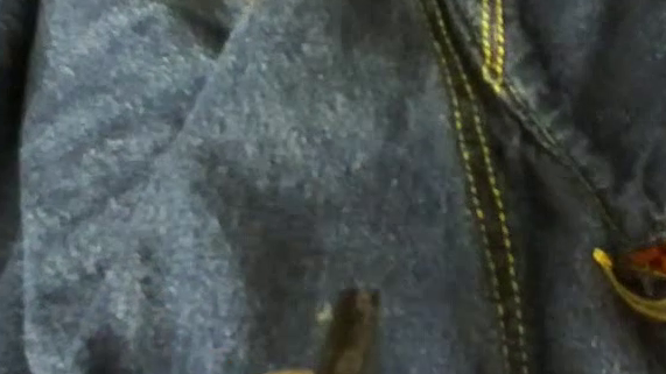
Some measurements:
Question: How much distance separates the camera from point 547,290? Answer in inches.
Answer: 7.7 in

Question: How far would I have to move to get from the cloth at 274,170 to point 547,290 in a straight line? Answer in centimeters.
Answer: 7.1 cm

